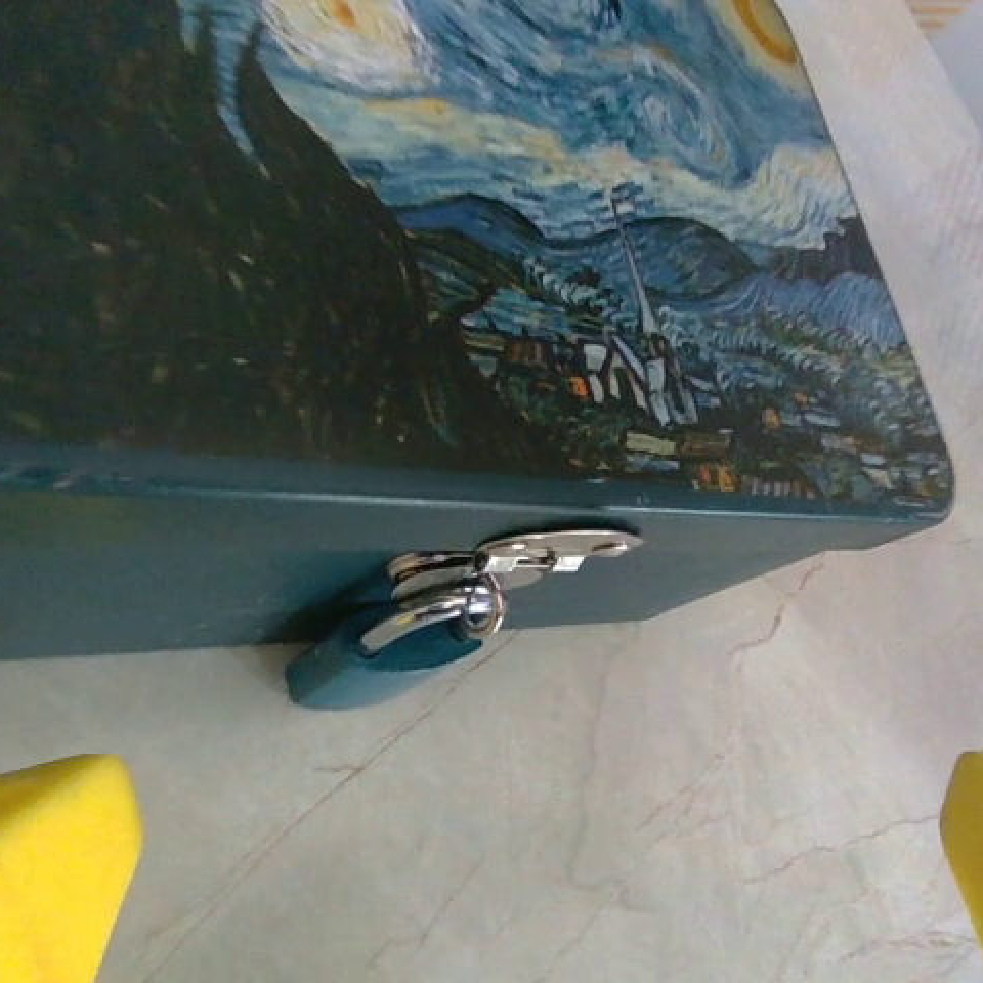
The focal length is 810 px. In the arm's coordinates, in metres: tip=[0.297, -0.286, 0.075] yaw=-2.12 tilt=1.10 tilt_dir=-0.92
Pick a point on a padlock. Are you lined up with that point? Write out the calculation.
Padlock: pixel (390, 639)
Going straight down, the gripper lands at: (343, 844)
Offset right in the picture ≈ -0.010 m (measured in the arm's xy plane; from this camera angle, the point appears right of the landing spot)
Offset up in the picture ≈ 0.023 m
Picture right, in the arm's axes = (cos(yaw), sin(yaw)) = (cos(-2.12), sin(-2.12)) = (-0.522, -0.853)
Picture up, in the arm's axes = (-sin(yaw), cos(yaw)) = (0.853, -0.522)
Move = offset right * picture right + offset up * picture up = -0.010 * (-0.522, -0.853) + 0.023 * (0.853, -0.522) = (0.025, -0.003) m
Goal = tip + move = (0.297, -0.286) + (0.025, -0.003) = (0.322, -0.289) m
Length of the move = sqrt(0.025^2 + (-0.003)^2) = 0.025 m
Lined up (within 0.02 m)? 0.025 >= 0.02, so no
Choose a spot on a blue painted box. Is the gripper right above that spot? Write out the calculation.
Blue painted box: pixel (504, 267)
Going straight down, the gripper lands at: (343, 844)
Offset right in the picture ≈ -0.022 m (measured in the arm's xy plane; from this camera angle, the point appears right of the landing spot)
Offset up in the picture ≈ 0.052 m
Picture right, in the arm's axes = (cos(yaw), sin(yaw)) = (cos(-2.12), sin(-2.12)) = (-0.522, -0.853)
Picture up, in the arm's axes = (-sin(yaw), cos(yaw)) = (0.853, -0.522)
Move = offset right * picture right + offset up * picture up = -0.022 * (-0.522, -0.853) + 0.052 * (0.853, -0.522) = (0.056, -0.008) m
Goal = tip + move = (0.297, -0.286) + (0.056, -0.008) = (0.353, -0.294) m
Length of the move = sqrt(0.056^2 + (-0.008)^2) = 0.057 m
Lined up (within 0.02 m)? 0.057 >= 0.02, so no
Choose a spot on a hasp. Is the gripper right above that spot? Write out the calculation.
Hasp: pixel (558, 551)
Going straight down, the gripper lands at: (343, 844)
Offset right in the picture ≈ -0.003 m
Offset up in the picture ≈ 0.028 m
Picture right, in the arm's axes = (cos(yaw), sin(yaw)) = (cos(-2.12), sin(-2.12)) = (-0.522, -0.853)
Picture up, in the arm's axes = (-sin(yaw), cos(yaw)) = (0.853, -0.522)
Move = offset right * picture right + offset up * picture up = -0.003 * (-0.522, -0.853) + 0.028 * (0.853, -0.522) = (0.025, -0.012) m
Goal = tip + move = (0.297, -0.286) + (0.025, -0.012) = (0.322, -0.298) m
Length of the move = sqrt(0.025^2 + (-0.012)^2) = 0.028 m
Lined up (within 0.02 m)? 0.028 >= 0.02, so no
